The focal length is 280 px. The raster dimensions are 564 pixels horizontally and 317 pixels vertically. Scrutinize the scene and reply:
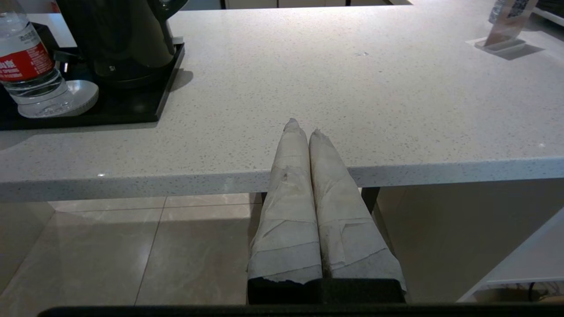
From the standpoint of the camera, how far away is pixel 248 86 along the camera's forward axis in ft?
1.467

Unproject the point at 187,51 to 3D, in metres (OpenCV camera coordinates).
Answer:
(-0.182, -0.203, 0.529)

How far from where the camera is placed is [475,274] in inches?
26.22

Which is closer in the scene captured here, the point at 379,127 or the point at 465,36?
the point at 379,127

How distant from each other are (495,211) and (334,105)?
1.464 feet

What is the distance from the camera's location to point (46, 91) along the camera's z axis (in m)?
0.367

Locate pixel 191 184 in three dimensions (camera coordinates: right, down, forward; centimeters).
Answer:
(-11.0, 3.0, 33.7)

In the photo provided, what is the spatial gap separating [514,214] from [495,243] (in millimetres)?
90

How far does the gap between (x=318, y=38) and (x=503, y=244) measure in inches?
22.49

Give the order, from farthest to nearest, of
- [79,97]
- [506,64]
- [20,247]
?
[20,247] → [506,64] → [79,97]

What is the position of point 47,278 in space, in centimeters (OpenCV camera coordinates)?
(-90.6, 45.6, 106.5)

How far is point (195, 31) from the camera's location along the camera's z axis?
1.938 ft

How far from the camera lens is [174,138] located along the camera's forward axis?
1.193 feet

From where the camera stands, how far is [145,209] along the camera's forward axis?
1271 mm

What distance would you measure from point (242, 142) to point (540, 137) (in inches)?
15.57

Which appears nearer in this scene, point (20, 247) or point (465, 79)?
point (465, 79)

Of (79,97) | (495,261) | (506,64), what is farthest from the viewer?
(495,261)

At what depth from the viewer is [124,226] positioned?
1.210 meters

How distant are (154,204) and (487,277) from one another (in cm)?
125.9

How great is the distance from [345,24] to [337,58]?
0.525 ft

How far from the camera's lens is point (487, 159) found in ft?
1.126

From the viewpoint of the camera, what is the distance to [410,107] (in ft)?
1.355

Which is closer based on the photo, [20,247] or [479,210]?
[479,210]
